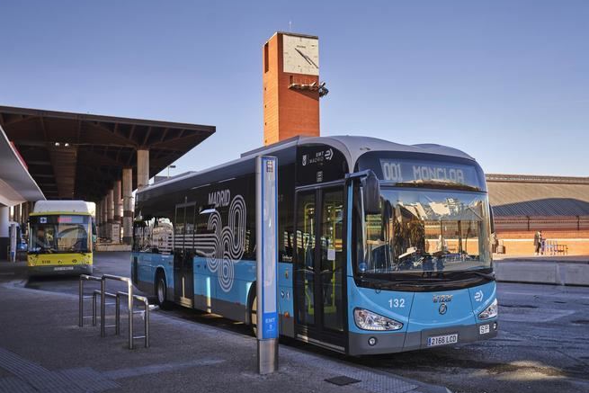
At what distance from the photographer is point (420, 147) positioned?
8078 millimetres

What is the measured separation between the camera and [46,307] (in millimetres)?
13281

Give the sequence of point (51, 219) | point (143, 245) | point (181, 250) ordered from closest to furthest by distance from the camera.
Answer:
point (181, 250) → point (143, 245) → point (51, 219)

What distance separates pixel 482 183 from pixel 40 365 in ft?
21.0

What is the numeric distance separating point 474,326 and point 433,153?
2.42 metres

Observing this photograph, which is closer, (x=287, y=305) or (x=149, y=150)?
(x=287, y=305)

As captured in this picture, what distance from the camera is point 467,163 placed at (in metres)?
8.15

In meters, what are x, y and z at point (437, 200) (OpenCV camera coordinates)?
(1.89, 0.06, 7.55)

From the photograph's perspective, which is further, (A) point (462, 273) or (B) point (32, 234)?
(B) point (32, 234)

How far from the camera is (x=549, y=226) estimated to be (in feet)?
140

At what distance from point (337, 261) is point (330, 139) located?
1.68 meters

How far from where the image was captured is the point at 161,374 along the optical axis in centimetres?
661

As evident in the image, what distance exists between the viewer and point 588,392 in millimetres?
6262

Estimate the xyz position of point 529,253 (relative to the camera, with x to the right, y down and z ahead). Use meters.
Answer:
(16.04, 3.87, 39.03)

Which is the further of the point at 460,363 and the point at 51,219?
the point at 51,219

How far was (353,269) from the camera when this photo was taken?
7122 millimetres

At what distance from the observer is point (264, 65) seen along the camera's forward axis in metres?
68.2

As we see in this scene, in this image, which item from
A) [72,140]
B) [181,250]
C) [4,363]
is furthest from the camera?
[72,140]

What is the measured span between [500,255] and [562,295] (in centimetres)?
2075

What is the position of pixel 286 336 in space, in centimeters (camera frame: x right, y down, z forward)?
(-13, 228, 929)

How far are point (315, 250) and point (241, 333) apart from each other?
3.57 metres

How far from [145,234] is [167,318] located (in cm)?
454

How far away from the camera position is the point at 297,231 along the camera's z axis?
8263mm
